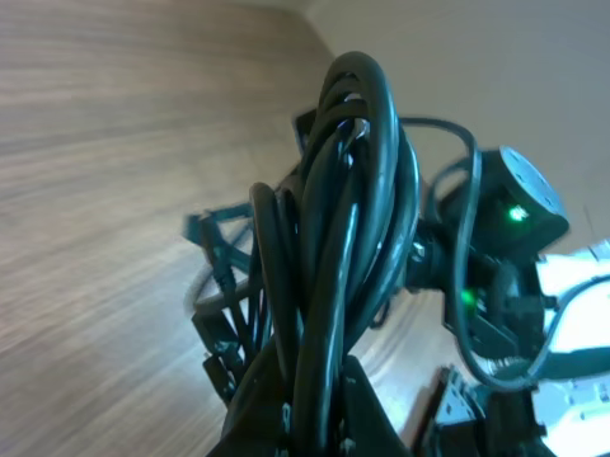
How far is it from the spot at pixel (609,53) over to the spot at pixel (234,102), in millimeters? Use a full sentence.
The distance separating the spot at pixel (609,53) and the spot at pixel (234,102) is roughly 671 mm.

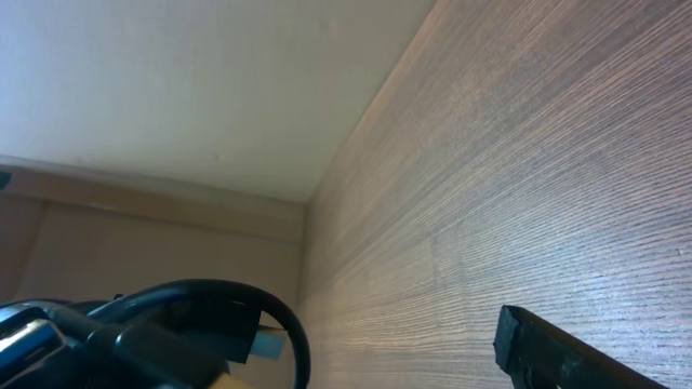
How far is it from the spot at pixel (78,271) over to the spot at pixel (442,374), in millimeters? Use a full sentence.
The distance separating the spot at pixel (78,271) and the spot at pixel (442,374) is roughly 841 mm.

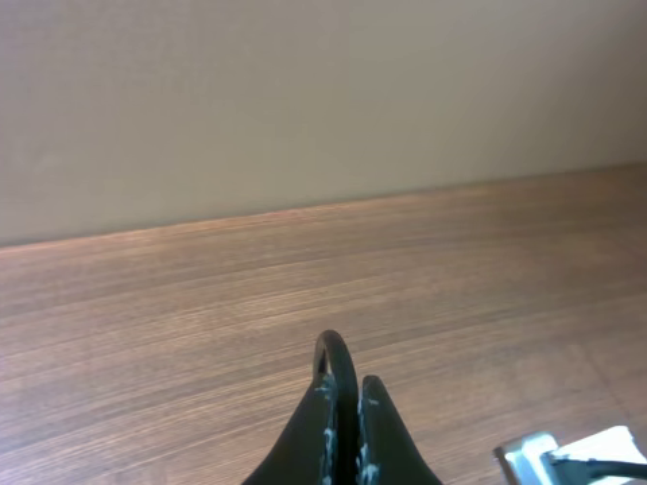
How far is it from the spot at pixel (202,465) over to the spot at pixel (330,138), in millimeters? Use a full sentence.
The distance separating the spot at pixel (202,465) and the spot at pixel (330,138) is roughly 377 mm.

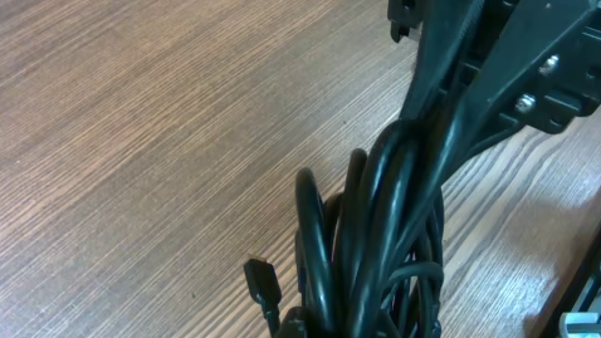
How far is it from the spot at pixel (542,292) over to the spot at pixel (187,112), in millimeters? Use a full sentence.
The distance separating the spot at pixel (542,292) and the spot at pixel (187,112) is roughly 352 mm.

